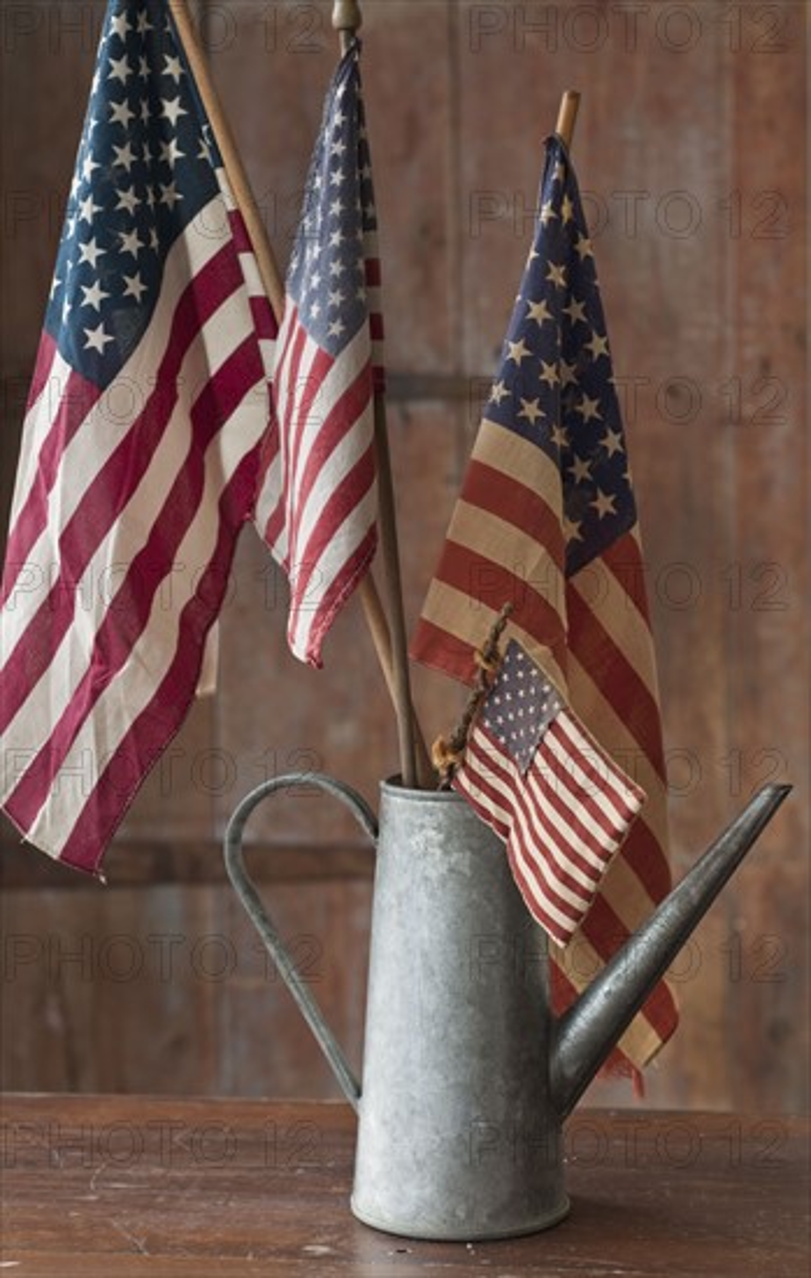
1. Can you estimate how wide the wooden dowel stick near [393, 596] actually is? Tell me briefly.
The wooden dowel stick near [393, 596]: about 0.01 m.
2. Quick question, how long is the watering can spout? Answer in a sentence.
My estimate is 0.25 m.
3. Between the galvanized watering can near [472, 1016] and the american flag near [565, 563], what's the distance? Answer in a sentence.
That's roughly 0.32 m.
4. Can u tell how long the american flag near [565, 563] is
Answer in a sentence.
It comes to about 0.61 m.
